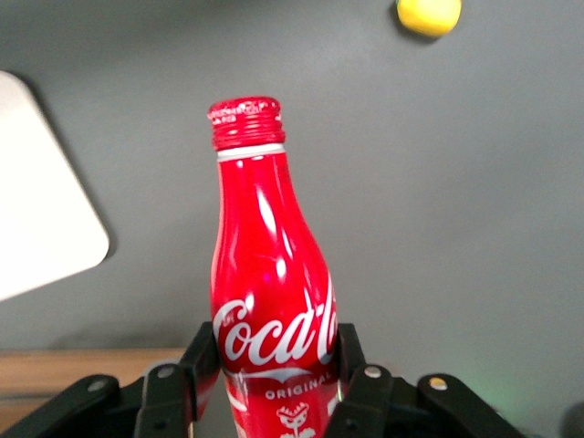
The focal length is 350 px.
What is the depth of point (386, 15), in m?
0.447
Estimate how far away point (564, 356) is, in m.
0.595
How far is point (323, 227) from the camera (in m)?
0.536
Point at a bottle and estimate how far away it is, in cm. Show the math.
Location: (272, 292)
Edges: (212, 272), (325, 264)
Size in pixels = sqrt((325 - 212)^2 + (272 - 264)^2) = 113 px
Real size ≈ 4.3 cm
Distance = focal length * real size / size in pixels = 350 * 4.3 / 113 = 13.3 cm
